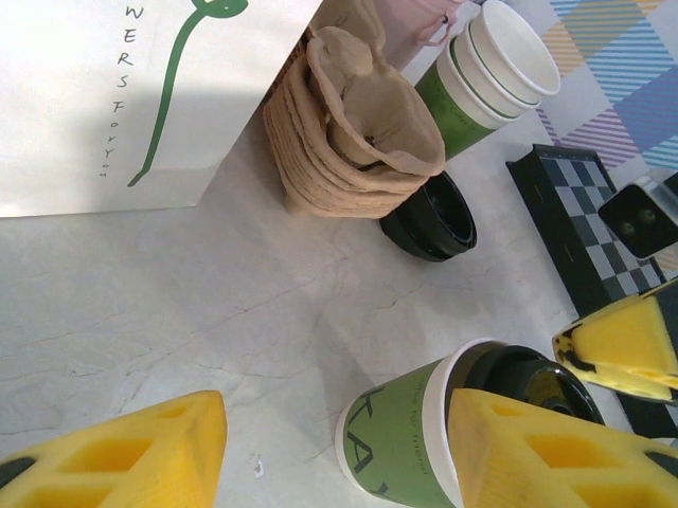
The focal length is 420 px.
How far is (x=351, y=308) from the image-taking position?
1.022 ft

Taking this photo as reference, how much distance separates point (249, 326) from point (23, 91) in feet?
0.544

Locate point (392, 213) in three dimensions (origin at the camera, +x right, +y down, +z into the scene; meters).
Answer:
(0.048, -0.034, 0.339)

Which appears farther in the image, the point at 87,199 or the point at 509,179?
the point at 509,179

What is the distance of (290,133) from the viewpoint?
0.258 meters

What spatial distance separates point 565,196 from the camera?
0.494 m

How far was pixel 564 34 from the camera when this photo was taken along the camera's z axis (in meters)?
0.685

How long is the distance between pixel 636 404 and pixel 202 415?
51.9 cm

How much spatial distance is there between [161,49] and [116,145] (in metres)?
0.057

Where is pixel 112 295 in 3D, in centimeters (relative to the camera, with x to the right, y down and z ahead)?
(-12.2, 2.2, 22.8)

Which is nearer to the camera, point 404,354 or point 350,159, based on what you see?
point 350,159

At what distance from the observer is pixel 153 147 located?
0.198m

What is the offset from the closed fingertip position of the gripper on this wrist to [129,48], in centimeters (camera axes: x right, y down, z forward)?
(-7.3, -10.9, 5.4)

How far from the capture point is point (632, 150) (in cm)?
62.6

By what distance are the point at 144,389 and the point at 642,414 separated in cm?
49.0

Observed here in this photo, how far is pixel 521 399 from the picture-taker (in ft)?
0.558

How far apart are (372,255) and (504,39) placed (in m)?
0.194

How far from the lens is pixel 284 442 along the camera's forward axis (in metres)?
0.246

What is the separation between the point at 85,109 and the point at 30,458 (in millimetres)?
144

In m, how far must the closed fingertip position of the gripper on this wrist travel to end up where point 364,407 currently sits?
0.160

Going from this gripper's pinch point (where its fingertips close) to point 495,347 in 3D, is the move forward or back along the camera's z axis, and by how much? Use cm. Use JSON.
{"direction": "forward", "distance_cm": 11.1}

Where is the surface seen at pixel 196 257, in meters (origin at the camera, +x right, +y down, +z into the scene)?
(-0.086, 0.001, 0.263)

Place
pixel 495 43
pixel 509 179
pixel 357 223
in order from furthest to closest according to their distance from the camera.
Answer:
pixel 509 179
pixel 357 223
pixel 495 43

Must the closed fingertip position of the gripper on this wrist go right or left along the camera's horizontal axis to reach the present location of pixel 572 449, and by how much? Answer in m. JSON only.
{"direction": "right", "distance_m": 0.040}

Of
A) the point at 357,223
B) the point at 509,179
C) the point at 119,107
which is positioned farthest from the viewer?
the point at 509,179

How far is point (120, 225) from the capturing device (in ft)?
0.806

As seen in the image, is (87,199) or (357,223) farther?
(357,223)
